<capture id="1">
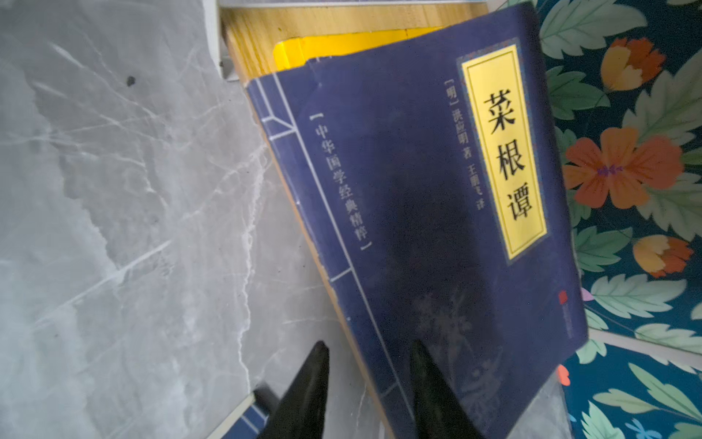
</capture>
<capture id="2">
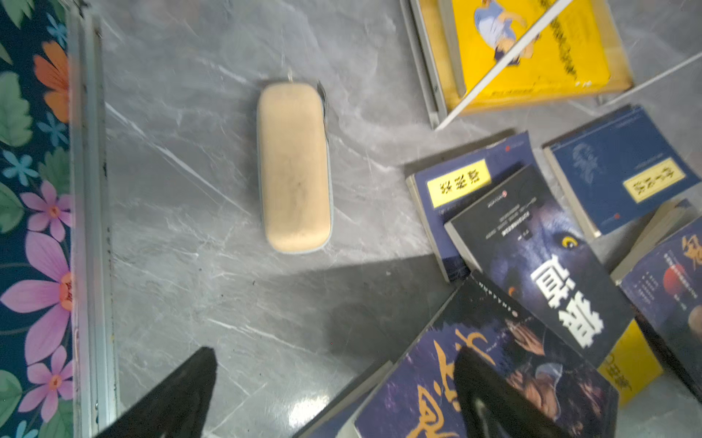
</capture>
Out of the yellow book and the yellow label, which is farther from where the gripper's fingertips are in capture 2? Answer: the yellow book
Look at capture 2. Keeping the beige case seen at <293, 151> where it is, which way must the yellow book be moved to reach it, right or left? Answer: left
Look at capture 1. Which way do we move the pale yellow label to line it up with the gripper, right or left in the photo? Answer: left
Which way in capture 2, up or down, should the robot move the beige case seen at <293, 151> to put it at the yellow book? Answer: up
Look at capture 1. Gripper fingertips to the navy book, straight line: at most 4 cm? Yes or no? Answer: no
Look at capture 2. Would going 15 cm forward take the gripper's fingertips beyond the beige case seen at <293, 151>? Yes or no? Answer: no
